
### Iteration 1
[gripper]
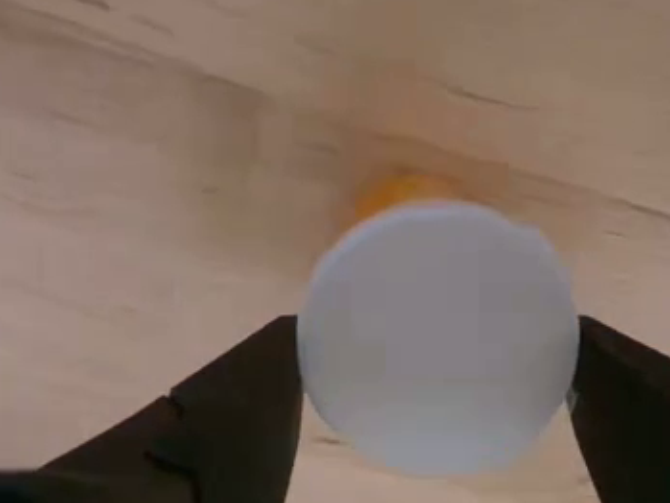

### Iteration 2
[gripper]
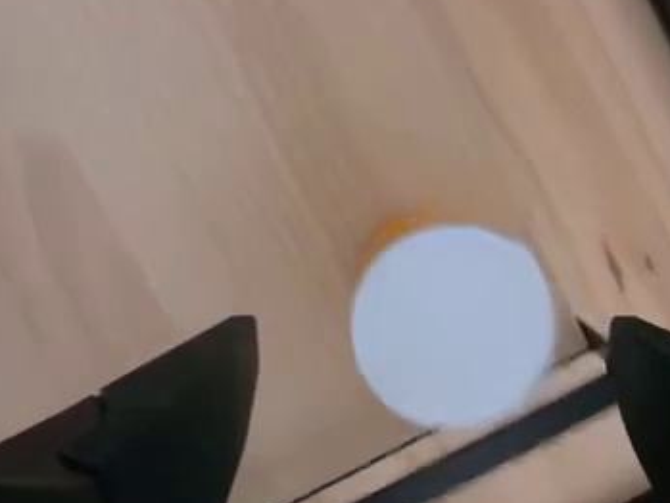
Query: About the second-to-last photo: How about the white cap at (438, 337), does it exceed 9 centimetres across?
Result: Nope.
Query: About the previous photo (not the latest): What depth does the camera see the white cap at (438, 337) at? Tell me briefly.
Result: Looks like 9.6 centimetres.
